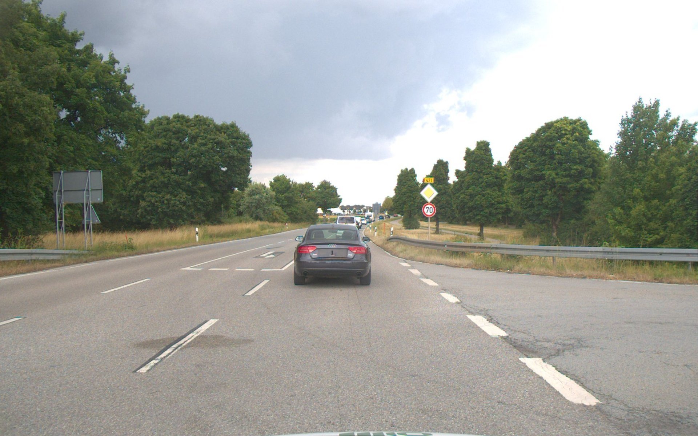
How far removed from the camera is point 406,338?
768cm

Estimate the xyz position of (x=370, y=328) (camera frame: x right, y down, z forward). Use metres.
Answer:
(0.22, 1.54, 8.28)

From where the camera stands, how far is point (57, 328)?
810cm

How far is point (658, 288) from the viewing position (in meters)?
13.1

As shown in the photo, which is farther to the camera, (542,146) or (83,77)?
(542,146)

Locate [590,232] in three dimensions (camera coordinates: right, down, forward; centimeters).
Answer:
(2426, 176, 6036)

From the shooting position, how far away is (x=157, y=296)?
11541mm

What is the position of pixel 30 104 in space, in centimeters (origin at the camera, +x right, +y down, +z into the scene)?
(-1010, -328, 1831)

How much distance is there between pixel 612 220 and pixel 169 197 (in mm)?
32939

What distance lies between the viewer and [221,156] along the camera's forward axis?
4999cm

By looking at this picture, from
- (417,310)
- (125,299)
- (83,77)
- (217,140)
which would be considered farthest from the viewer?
(217,140)

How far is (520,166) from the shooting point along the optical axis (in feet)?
154

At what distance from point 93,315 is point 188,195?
41.6m

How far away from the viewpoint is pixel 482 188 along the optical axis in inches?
2472

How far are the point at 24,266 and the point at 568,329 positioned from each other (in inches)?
580

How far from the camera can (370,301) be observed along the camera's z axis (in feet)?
36.0

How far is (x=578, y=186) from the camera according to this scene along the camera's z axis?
42845mm

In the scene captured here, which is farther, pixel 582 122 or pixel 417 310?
pixel 582 122

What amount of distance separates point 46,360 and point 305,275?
23.0 ft

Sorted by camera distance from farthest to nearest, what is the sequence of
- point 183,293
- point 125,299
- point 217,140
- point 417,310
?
point 217,140
point 183,293
point 125,299
point 417,310

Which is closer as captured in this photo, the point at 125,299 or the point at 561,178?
the point at 125,299

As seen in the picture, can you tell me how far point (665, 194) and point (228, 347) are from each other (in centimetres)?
3459

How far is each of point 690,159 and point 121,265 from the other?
102 ft
